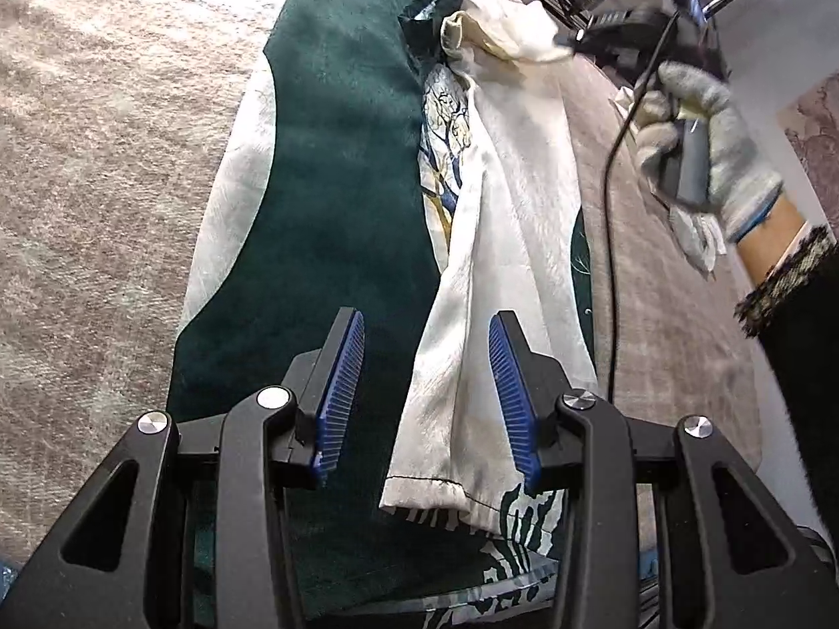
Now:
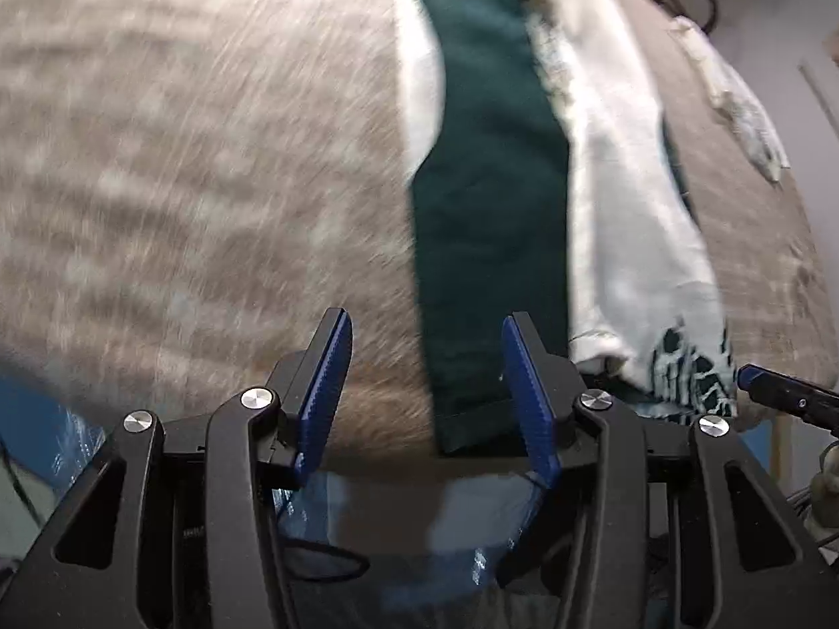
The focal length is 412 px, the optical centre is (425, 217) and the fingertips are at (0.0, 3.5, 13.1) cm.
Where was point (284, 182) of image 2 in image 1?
[67, 331]
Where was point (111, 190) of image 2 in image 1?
out of view
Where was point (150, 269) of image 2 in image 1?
out of view
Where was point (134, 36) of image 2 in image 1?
out of view
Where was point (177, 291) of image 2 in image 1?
out of view
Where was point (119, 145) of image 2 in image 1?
out of view
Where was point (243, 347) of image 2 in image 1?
[34, 507]
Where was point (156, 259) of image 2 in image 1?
out of view
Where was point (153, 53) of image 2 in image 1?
out of view
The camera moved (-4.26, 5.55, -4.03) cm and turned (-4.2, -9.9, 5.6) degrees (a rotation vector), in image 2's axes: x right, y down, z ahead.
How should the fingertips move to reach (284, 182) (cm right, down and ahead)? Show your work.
Match in image 1: (67, 331)
Lens distortion: too large to triangulate
Depth ≈ 16.0 cm
Right of the camera ≈ -5.8 cm
Down from the camera ≈ -1.4 cm
From the fingertips = (right, down, depth) - fingertips = (-5.8, -1.4, 16.0) - (0.0, 3.5, 13.1) = (-5.8, -4.9, 2.9) cm
Between the fingers? no
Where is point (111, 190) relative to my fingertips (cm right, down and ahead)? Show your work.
Match in image 1: out of view, so can't triangulate
Depth ≈ 12.5 cm
Right of the camera ≈ -12.2 cm
Down from the camera ≈ -1.0 cm
From the fingertips = (right, down, depth) - fingertips = (-12.2, -1.0, 12.5) - (0.0, 3.5, 13.1) = (-12.2, -4.5, -0.6) cm
Between the fingers? no
